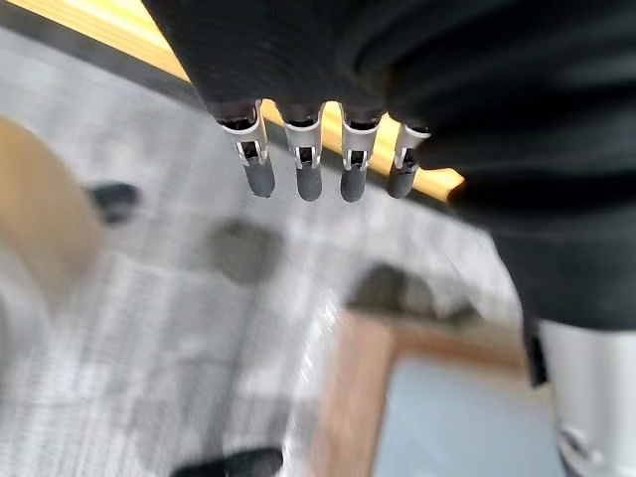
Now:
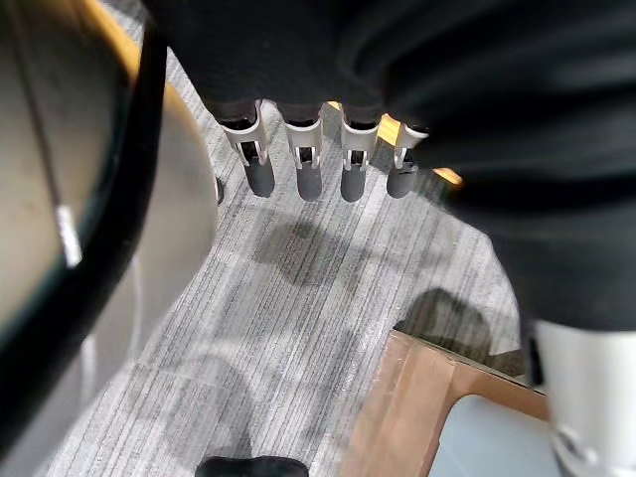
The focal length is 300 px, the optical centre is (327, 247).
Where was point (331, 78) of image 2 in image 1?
on the gripper
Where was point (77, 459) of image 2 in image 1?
out of view
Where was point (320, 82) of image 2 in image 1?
on the gripper
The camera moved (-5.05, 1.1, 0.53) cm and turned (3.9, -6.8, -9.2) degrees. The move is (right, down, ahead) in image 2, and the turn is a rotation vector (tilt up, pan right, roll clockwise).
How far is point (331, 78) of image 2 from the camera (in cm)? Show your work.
Match in image 1: it moves with the camera, so can't triangulate
Depth by eye ≈ 6.6 cm
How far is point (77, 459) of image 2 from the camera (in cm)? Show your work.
Match in image 1: out of view, so can't triangulate
Depth by eye ≈ 46.8 cm
